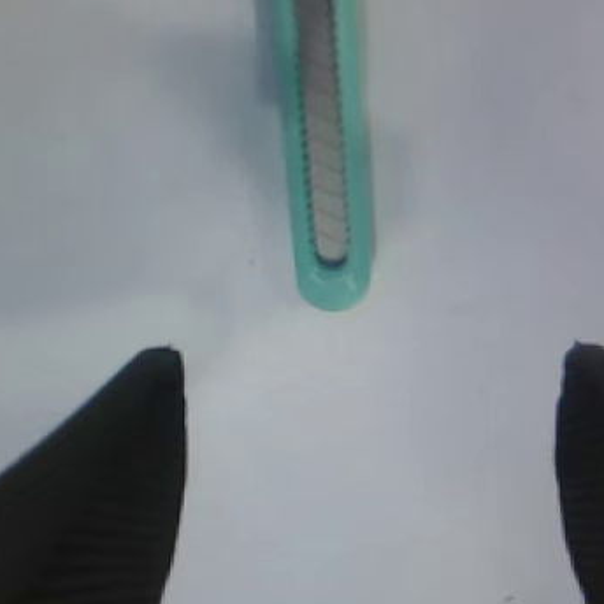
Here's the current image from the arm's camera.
To be in line with the teal knife located at [323, 53], the fingertips should slide 0.3 inches to the left.
The approach-axis offset between the TCP and the teal knife located at [323, 53] is 2.0 inches.
In the eye-in-hand camera, the up/down gap between the gripper's aim and the teal knife located at [323, 53] is 1.5 inches up.
